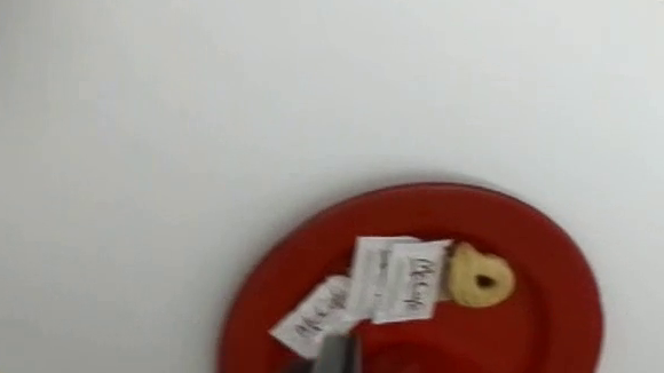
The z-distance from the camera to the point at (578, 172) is 53.0 cm.
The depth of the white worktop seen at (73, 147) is 50.8 cm.
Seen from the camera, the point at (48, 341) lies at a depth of 55.1 cm.
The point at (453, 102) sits 51.0 cm from the camera.
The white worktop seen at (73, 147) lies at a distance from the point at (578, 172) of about 30.6 cm.
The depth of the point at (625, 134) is 52.3 cm.
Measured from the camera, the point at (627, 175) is 53.3 cm away.
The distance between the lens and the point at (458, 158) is 52.2 cm.
